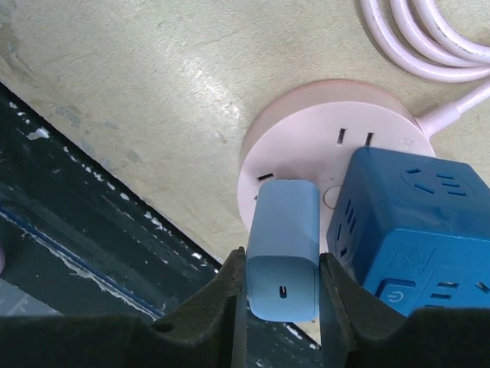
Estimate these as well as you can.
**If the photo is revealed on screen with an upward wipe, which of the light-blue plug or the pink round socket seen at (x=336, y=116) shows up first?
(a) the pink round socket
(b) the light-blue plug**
(b) the light-blue plug

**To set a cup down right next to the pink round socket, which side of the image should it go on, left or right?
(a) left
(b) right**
(b) right

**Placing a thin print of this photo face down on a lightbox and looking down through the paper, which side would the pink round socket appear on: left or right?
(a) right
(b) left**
(b) left

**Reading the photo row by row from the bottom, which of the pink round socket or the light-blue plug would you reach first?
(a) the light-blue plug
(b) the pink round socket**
(a) the light-blue plug

